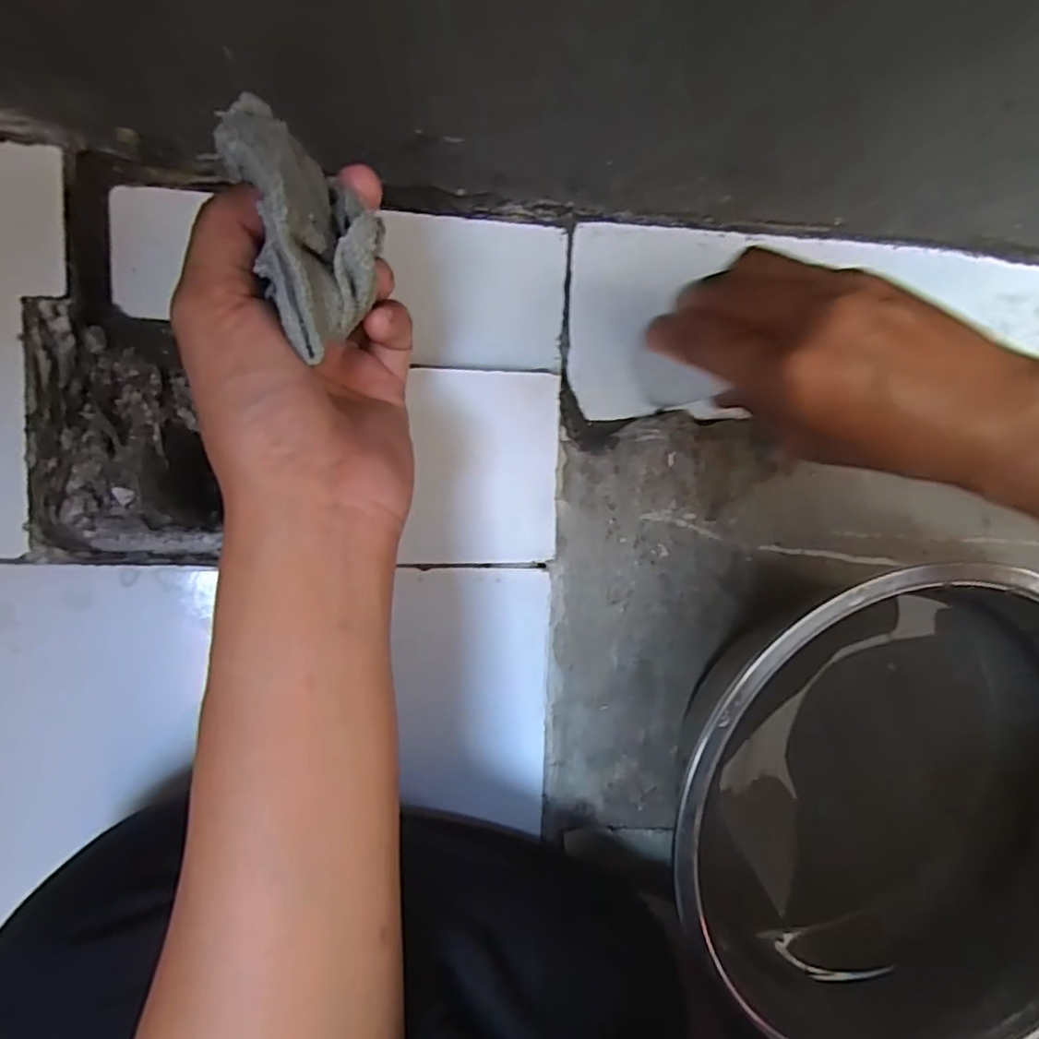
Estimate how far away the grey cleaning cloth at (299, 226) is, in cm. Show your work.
Opposite edges: (241, 94), (357, 326)
Real span ≈ 7.6 cm
Span in pixels = √((357 - 241)² + (326 - 94)²) = 259 px
Focal length ≈ 650 px
Distance from the camera = focal length · real span / span in pixels = 650 · 7.6 / 259 = 19.1 cm
